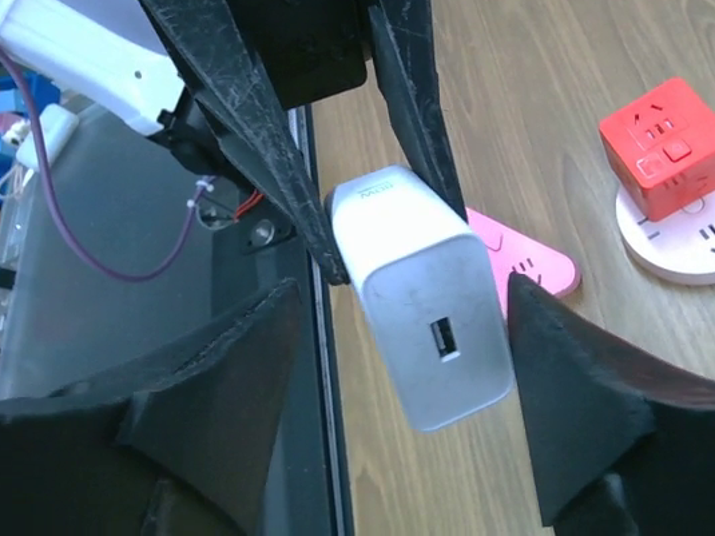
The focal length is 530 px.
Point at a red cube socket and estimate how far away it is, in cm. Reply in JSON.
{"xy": [668, 147], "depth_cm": 31.7}
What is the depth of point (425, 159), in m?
0.153
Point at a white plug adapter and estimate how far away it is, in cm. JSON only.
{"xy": [416, 262], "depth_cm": 12.1}
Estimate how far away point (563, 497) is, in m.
0.092
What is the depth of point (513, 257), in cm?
39.4
